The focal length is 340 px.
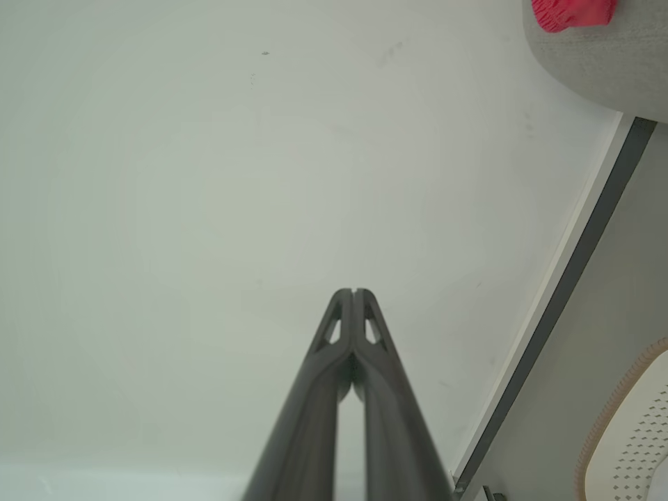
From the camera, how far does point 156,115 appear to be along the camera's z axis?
20.21 inches

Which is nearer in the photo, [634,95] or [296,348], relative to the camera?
[634,95]

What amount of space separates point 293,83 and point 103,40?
25.1cm

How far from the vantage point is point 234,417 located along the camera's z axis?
0.789m

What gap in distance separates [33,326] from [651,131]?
113.5 cm

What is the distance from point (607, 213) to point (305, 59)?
537 millimetres

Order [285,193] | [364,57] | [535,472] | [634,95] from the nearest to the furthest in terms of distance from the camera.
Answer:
[634,95], [364,57], [285,193], [535,472]

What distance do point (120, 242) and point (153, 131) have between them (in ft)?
0.669

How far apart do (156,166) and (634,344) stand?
2.610 ft

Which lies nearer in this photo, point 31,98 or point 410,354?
point 31,98

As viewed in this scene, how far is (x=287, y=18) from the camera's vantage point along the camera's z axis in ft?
1.501

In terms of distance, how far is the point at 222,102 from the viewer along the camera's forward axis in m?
0.503

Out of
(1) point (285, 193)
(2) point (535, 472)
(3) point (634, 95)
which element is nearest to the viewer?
(3) point (634, 95)

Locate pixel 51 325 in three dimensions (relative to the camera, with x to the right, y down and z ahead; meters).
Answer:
(-0.551, 0.146, 0.676)

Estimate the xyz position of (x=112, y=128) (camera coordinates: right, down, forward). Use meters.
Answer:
(-0.320, -0.176, 0.521)

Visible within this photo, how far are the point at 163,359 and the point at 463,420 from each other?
69.8cm

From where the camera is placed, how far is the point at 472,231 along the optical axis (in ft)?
1.874

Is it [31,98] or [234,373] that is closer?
[31,98]

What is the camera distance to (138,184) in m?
0.556

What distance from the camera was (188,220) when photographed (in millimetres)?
581

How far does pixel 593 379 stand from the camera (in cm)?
55.5

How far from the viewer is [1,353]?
708 mm

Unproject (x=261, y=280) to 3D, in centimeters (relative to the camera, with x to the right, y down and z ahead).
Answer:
(-13.1, 5.5, 62.5)
